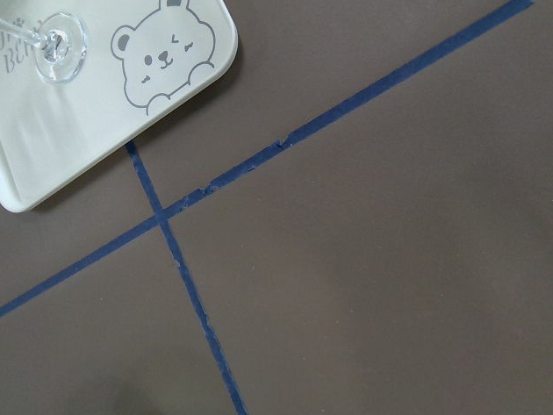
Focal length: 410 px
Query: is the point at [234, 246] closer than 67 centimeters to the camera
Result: yes
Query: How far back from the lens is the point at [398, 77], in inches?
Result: 12 inches
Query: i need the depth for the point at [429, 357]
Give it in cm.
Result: 29 centimeters
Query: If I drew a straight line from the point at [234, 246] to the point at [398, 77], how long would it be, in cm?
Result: 18 centimeters
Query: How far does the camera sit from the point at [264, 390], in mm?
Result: 334 millimeters
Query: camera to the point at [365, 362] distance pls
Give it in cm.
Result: 30 centimeters
